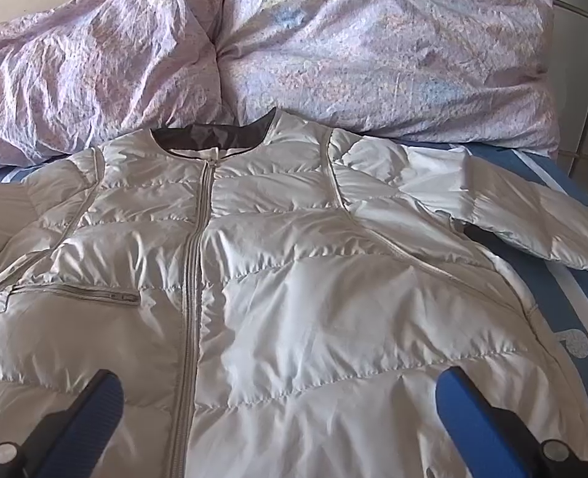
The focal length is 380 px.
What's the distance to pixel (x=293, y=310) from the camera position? Somewhere near 26.5 cm.
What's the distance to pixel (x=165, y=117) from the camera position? Somewhere near 54.2 cm.
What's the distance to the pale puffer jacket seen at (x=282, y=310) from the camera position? Somewhere near 26.8 cm.
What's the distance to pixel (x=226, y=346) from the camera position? Somewhere near 26.3 cm.
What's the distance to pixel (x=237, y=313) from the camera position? Somewhere near 28.0 cm.
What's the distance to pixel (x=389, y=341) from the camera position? Somewhere near 24.1 cm.
